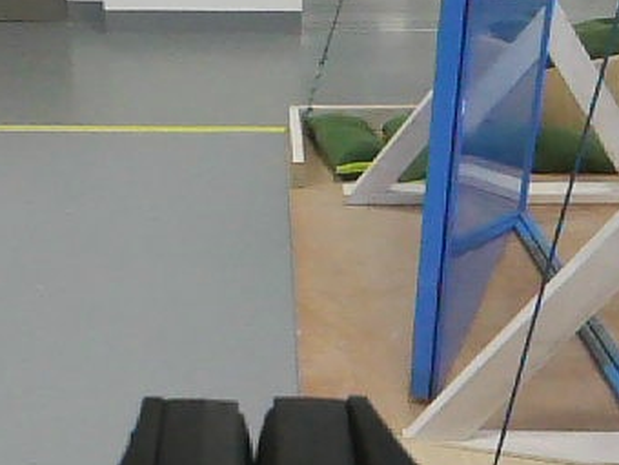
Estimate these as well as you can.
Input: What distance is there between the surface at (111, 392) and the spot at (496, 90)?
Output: 0.93 metres.
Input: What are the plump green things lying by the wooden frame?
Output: They look like sandbags.
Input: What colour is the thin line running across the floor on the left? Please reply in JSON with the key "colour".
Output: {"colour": "yellow"}
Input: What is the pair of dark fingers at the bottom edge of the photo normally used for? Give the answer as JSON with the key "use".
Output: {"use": "gripping and holding objects"}
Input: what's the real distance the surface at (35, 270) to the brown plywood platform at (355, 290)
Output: 0.78 metres.
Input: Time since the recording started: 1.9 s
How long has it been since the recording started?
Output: It has been 1.9 seconds since the recording started.
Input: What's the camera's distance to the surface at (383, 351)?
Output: 1.84 metres.
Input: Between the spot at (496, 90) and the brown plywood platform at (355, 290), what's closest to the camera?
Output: The spot at (496, 90).
